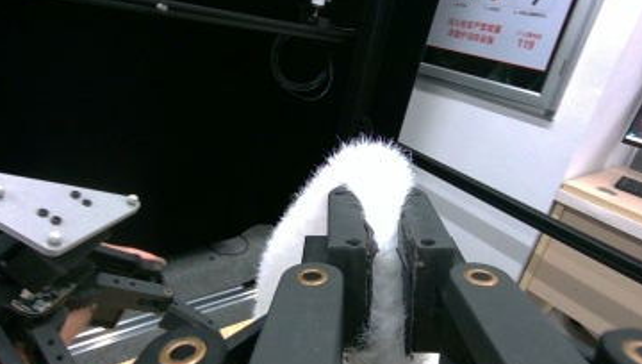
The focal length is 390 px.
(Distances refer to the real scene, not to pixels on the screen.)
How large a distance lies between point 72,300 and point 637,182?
5.206 feet

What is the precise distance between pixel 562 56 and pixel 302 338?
133.7 cm

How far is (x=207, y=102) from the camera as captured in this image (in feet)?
4.588

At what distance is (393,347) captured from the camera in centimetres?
8.8

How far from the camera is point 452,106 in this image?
144.2cm

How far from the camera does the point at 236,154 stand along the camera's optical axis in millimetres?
1573

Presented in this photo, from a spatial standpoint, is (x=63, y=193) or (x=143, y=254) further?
(x=143, y=254)

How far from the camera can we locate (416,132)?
1.589 m

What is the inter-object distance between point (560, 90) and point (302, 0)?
88.4 centimetres

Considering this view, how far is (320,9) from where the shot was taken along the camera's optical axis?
1.313 m

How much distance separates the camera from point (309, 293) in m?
0.066

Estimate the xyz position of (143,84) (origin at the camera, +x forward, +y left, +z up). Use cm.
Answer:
(125.4, 55.8, 30.6)

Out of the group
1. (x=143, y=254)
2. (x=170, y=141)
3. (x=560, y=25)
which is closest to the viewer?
(x=143, y=254)

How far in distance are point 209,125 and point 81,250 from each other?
4.244 ft

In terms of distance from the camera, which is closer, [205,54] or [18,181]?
[18,181]

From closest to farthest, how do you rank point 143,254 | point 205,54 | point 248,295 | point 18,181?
point 18,181
point 143,254
point 205,54
point 248,295

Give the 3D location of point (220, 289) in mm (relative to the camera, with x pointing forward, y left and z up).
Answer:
(1627, 419, -452)

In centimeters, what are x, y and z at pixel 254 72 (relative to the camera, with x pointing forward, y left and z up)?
(142.0, 23.9, 39.5)

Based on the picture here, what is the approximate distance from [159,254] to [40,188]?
5.147 feet

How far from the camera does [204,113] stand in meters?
1.413

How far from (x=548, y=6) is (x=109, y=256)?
1.321 metres

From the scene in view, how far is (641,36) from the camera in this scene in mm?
1048

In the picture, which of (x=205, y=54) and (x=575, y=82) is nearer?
(x=575, y=82)
